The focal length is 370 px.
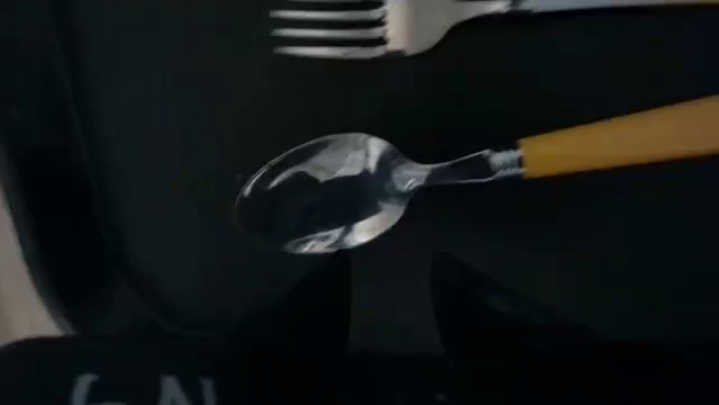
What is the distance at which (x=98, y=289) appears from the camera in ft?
0.569

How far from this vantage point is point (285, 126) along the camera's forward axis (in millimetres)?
148

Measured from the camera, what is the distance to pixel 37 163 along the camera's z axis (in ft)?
0.514

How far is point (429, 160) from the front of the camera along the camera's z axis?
0.141m

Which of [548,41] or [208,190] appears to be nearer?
[548,41]

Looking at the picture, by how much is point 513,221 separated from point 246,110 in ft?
0.382

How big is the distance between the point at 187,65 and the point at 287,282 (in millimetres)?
102

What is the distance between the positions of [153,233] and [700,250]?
0.230 meters

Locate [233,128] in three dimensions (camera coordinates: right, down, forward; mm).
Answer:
(-54, -32, 151)

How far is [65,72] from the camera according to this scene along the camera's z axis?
0.156 m

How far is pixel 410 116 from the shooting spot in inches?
5.47

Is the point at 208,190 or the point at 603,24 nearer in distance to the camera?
the point at 603,24

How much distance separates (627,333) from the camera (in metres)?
0.148

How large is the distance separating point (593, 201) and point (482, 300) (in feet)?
0.305

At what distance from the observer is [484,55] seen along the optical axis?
12.9cm

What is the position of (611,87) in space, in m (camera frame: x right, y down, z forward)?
(0.087, -0.042, 0.126)

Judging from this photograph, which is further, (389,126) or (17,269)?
(17,269)
